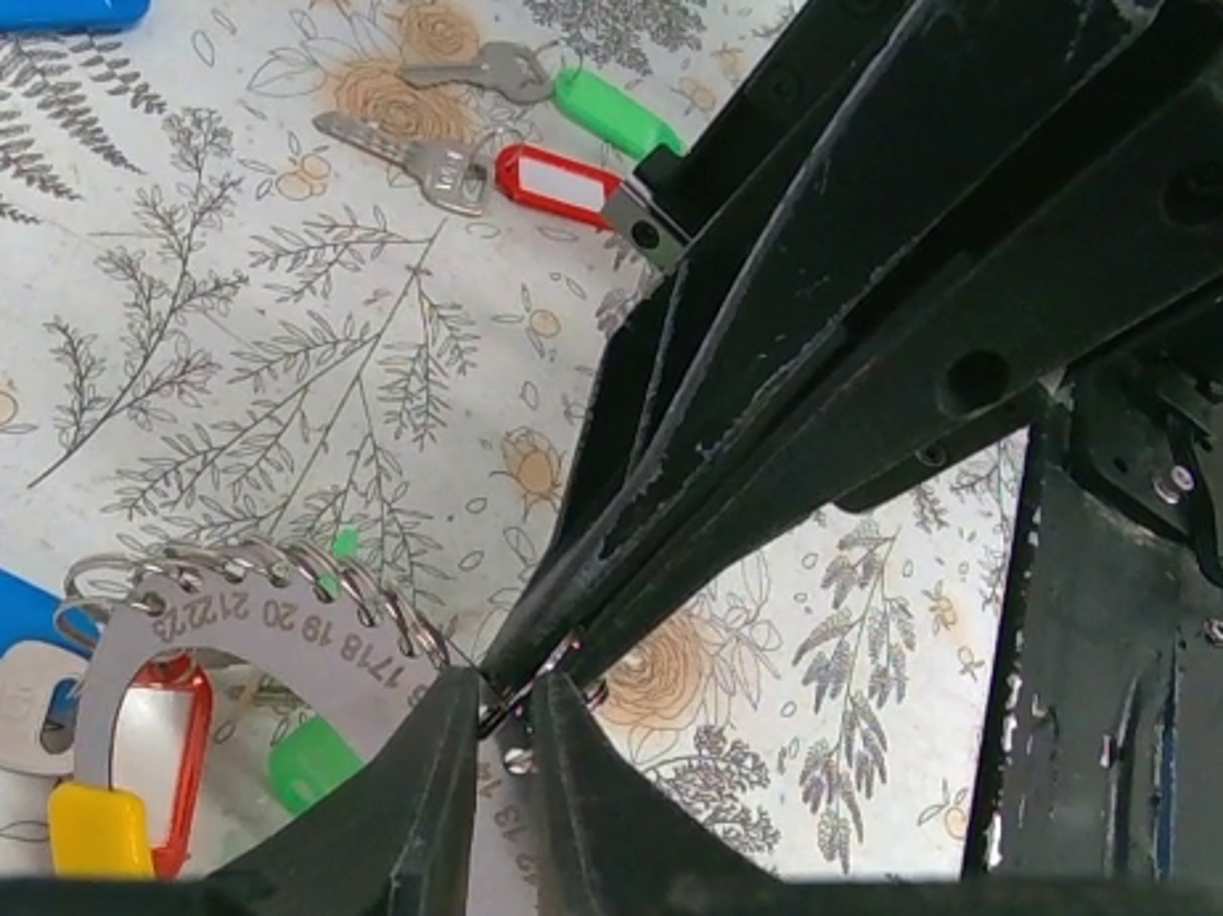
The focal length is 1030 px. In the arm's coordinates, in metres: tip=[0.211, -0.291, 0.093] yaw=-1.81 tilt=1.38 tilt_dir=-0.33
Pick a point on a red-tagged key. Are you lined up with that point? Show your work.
Red-tagged key: at (546, 181)
Going straight down, the gripper lands at: (352, 814)
Error right in the image ≈ 0.044 m
Error up in the image ≈ 0.193 m
Image right, in the arm's axes = (cos(yaw), sin(yaw)) = (cos(-1.81), sin(-1.81)) = (-0.237, -0.972)
Image up, in the arm's axes = (-sin(yaw), cos(yaw)) = (0.972, -0.237)
Move = error right × image right + error up × image up = 0.044 × (-0.237, -0.972) + 0.193 × (0.972, -0.237) = (0.177, -0.089) m
Goal = tip + move = (0.211, -0.291) + (0.177, -0.089) = (0.388, -0.380) m
Distance to move = √(0.177² + (-0.089)²) = 0.198 m
Lined up (within 0.02 m)? 0.198 ≥ 0.02, so no
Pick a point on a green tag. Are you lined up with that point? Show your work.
Green tag: at (586, 96)
Going straight down, the gripper lands at: (352, 814)
Error right in the image ≈ 0.056 m
Error up in the image ≈ 0.232 m
Image right, in the arm's axes = (cos(yaw), sin(yaw)) = (cos(-1.81), sin(-1.81)) = (-0.237, -0.972)
Image up, in the arm's axes = (-sin(yaw), cos(yaw)) = (0.972, -0.237)
Move = error right × image right + error up × image up = 0.056 × (-0.237, -0.972) + 0.232 × (0.972, -0.237) = (0.212, -0.109) m
Goal = tip + move = (0.211, -0.291) + (0.212, -0.109) = (0.423, -0.400) m
Distance to move = √(0.212² + (-0.109)²) = 0.238 m
Lined up (within 0.02 m)? 0.238 ≥ 0.02, so no
